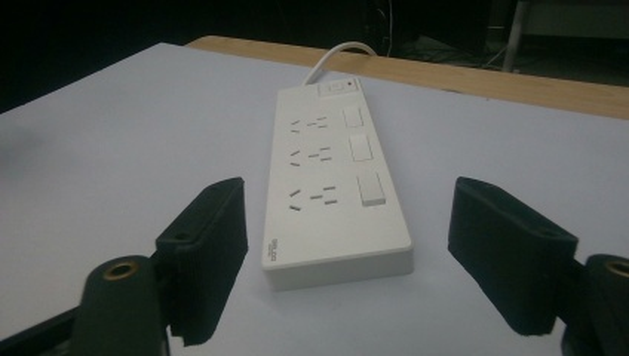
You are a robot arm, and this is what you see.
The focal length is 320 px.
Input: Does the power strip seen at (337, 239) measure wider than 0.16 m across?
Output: No.
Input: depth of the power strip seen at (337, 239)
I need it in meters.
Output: 0.184
